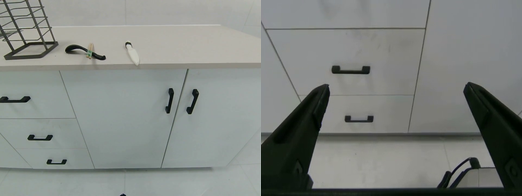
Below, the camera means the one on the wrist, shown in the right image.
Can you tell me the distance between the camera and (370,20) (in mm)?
402

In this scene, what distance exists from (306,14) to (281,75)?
21.2 centimetres

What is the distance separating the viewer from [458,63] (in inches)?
19.46

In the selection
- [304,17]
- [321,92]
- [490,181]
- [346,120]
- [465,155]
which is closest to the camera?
[321,92]

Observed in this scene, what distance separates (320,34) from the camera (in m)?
0.423

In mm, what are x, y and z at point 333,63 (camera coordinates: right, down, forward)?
(-156, -91, 480)

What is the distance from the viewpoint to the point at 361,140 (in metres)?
0.805

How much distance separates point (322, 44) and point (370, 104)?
0.794ft

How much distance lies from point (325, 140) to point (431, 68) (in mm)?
573

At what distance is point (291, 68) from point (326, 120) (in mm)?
232

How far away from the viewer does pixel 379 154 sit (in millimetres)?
763

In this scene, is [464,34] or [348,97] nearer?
[464,34]

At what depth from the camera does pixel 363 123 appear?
0.669 m

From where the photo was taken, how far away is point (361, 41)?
0.437 meters

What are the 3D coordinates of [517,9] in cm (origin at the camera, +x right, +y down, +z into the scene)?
(27.2, -19.2, 40.0)

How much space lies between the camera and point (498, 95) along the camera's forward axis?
599 millimetres

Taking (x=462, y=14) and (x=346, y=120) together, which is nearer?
(x=462, y=14)

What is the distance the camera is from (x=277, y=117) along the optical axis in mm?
638

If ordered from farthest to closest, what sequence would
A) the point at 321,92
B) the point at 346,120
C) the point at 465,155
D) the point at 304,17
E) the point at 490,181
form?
the point at 465,155 → the point at 346,120 → the point at 490,181 → the point at 304,17 → the point at 321,92

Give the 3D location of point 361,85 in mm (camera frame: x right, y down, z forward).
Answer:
(-90, -38, 535)

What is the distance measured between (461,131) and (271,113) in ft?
2.387

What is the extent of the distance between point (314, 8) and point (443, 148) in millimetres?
711

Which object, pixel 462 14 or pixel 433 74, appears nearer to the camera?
pixel 462 14
